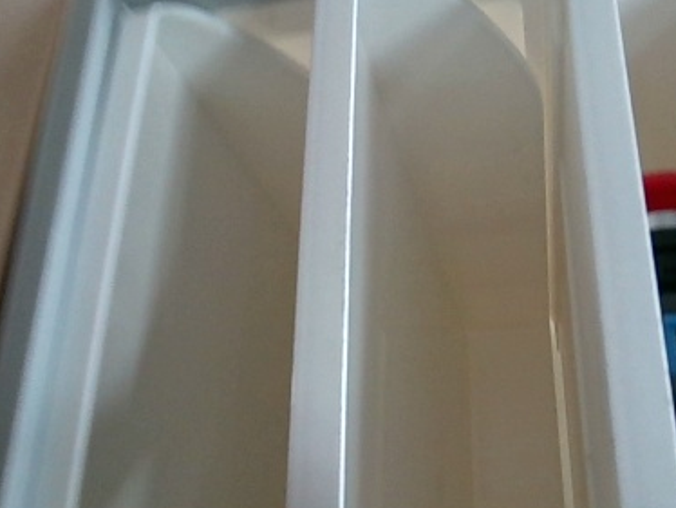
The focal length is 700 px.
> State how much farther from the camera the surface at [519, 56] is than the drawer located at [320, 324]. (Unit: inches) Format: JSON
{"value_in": 2.6}
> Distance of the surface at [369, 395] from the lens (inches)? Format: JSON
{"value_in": 7.0}
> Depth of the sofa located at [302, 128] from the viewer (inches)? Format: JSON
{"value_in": null}
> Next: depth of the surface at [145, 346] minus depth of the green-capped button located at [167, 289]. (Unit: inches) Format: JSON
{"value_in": null}
